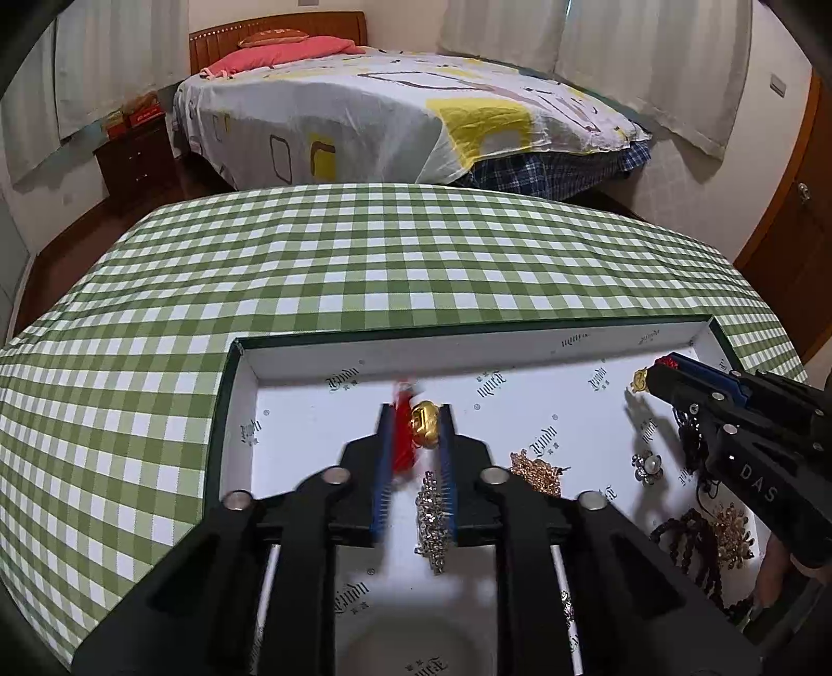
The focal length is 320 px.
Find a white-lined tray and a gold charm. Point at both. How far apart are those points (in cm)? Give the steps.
White-lined tray: at (245, 411), depth ~ 13.3 cm
Gold charm: at (424, 416), depth ~ 14.0 cm
Difference across the image ~ 8.5 cm
Depth difference = 14.0 - 13.3 = 0.7 cm
Distance = sqrt(difference across the image**2 + depth difference**2) = sqrt(8.5**2 + 0.7**2) = 8.5 cm
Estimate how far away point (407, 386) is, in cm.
16.2
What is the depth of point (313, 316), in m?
0.189
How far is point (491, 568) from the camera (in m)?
0.110
